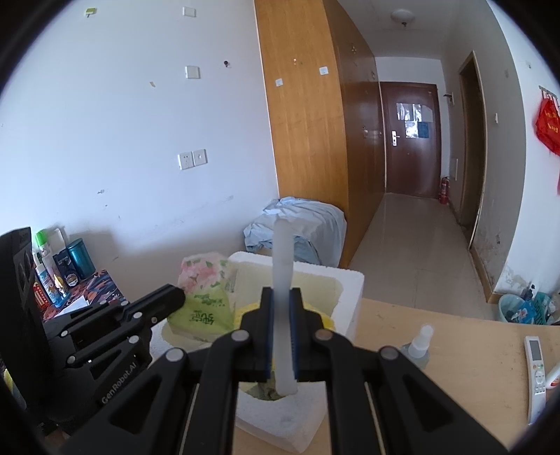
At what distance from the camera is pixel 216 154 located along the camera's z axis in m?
1.155

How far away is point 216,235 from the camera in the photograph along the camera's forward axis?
127.1 cm

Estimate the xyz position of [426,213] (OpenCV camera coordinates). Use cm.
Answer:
(207.5, -35.8, 252.6)

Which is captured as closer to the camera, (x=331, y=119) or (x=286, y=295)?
(x=286, y=295)

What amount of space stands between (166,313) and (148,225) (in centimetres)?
93.0

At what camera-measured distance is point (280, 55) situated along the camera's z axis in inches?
45.74

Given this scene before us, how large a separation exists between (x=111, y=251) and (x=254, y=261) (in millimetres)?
853

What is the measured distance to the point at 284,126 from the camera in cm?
145.3

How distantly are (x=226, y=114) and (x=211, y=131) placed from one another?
17.1 cm

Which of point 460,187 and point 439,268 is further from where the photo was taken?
point 460,187

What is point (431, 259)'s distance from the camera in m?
1.607

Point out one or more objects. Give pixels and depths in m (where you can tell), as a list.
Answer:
- white remote [535, 367]
- upright white foam sheet [283, 280]: 0.119 m
- white foam box [350, 290]: 0.196 m
- table [455, 336]
- spray bottle [416, 346]: 0.174 m

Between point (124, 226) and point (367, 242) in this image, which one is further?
point (367, 242)

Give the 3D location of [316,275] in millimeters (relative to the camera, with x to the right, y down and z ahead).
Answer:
(39, 40, 229)

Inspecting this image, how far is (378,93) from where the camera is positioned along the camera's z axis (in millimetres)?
2587

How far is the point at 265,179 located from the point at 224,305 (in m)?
1.501

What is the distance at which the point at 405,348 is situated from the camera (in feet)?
0.633

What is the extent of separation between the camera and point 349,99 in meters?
1.298
